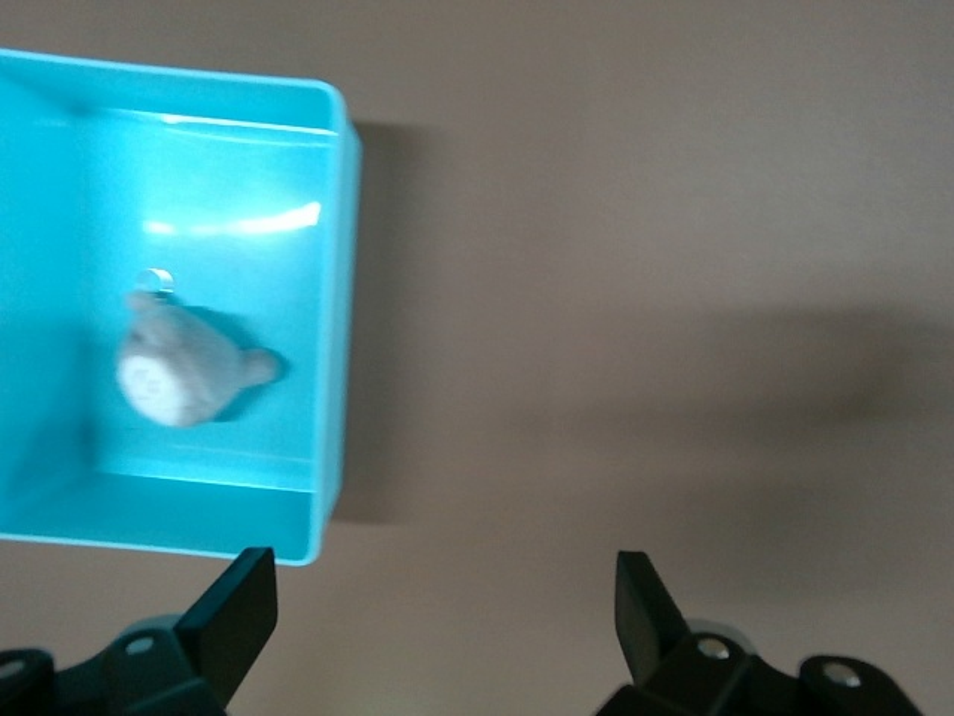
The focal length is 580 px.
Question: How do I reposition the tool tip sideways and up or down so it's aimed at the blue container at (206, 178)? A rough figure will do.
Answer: Left 21cm / up 18cm.

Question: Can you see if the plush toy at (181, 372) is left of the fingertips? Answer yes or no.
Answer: Yes.

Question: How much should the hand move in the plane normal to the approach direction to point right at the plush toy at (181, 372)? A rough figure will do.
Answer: Left 20cm / up 4cm.

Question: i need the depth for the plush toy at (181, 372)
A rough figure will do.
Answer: 41cm.

